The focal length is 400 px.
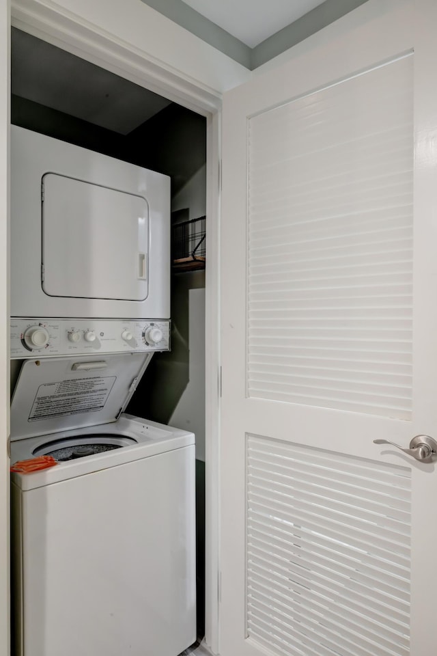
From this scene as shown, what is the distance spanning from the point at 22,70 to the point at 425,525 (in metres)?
2.34

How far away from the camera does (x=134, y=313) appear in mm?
1730

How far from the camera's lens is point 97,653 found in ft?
4.55

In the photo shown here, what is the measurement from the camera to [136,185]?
1.73 m

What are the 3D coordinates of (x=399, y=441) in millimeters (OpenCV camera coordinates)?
(517, 323, 1144)

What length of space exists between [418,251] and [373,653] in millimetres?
1200

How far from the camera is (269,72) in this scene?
4.74 ft

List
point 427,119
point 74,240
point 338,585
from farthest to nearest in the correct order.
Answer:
point 74,240 → point 338,585 → point 427,119

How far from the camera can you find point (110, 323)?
1646mm

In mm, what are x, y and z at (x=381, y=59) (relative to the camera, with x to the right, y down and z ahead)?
(473, -780, 1163)

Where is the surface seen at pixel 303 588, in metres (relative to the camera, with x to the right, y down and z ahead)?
(0.29, 0.89, 1.37)

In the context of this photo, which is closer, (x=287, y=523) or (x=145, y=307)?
(x=287, y=523)

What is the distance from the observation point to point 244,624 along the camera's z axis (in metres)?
1.55

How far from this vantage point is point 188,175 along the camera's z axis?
2.01 meters

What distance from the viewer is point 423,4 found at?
1079mm

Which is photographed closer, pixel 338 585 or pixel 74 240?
pixel 338 585

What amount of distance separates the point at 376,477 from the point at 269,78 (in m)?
1.40

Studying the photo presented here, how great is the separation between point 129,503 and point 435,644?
1.02 metres

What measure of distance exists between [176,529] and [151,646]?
43 cm

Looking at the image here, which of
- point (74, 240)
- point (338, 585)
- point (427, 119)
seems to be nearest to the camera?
point (427, 119)

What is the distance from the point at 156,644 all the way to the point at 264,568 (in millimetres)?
545

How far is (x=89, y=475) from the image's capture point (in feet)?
4.49

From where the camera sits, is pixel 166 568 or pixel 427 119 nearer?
pixel 427 119
